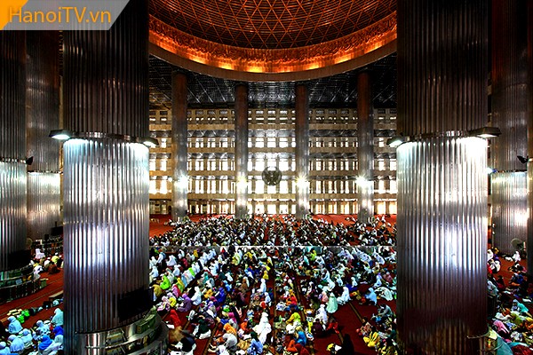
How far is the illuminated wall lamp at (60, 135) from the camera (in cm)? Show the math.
Edge pixels: (49, 132), (71, 137)
True size ≈ 37.3 cm
Size in the image = sqrt((71 - 49)^2 + (137 - 132)^2) = 23 px
Focal length ≈ 310 px
Distance from the camera = focal length * true size / size in the image = 310 * 37.3 / 23 = 502.7 cm
